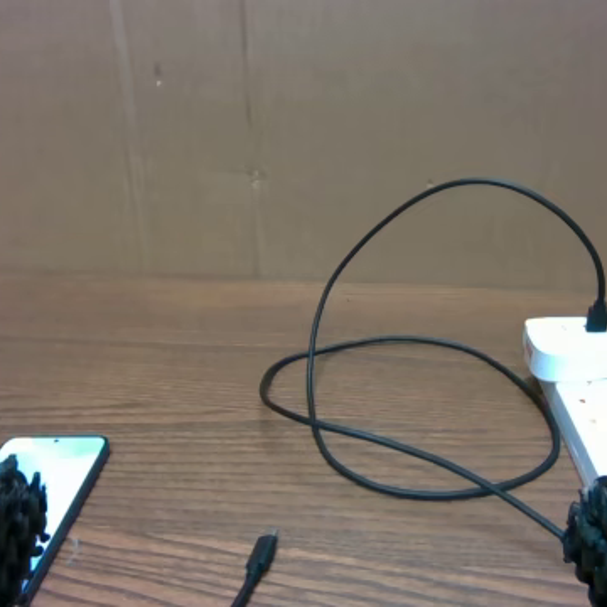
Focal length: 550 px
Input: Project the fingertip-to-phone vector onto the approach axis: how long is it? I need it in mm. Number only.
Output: 214
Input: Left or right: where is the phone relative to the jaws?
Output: left
